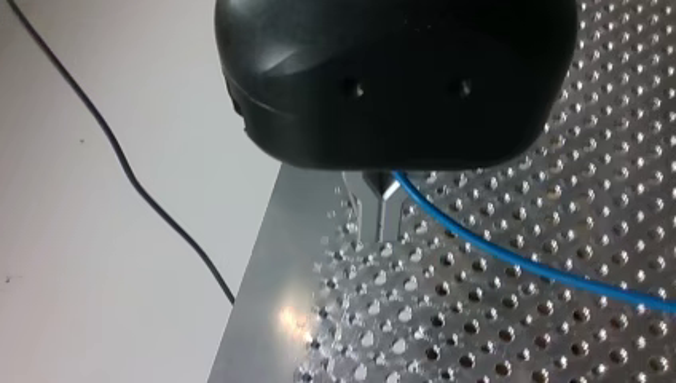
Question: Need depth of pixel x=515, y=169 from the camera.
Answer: 331mm

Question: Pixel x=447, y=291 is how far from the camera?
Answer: 307mm

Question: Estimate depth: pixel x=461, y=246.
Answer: 315mm

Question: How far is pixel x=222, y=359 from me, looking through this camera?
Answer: 308mm

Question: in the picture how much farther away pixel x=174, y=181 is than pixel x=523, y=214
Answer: 75mm

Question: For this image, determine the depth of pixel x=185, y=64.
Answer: 454mm

